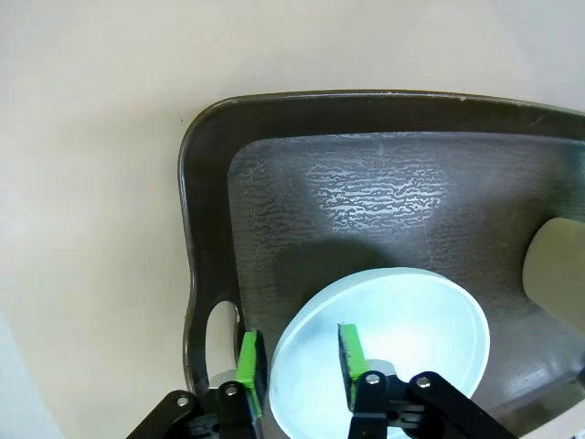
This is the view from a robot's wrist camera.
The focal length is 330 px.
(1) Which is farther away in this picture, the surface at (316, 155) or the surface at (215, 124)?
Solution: The surface at (316, 155).
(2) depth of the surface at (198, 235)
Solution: 15.7 centimeters.
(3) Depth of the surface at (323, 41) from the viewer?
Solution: 16.3 centimeters.
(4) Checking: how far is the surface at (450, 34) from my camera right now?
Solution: 16.5 centimeters.
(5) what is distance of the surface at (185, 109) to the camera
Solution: 16.5 centimeters.
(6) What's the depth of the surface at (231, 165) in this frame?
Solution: 17.0 centimeters.
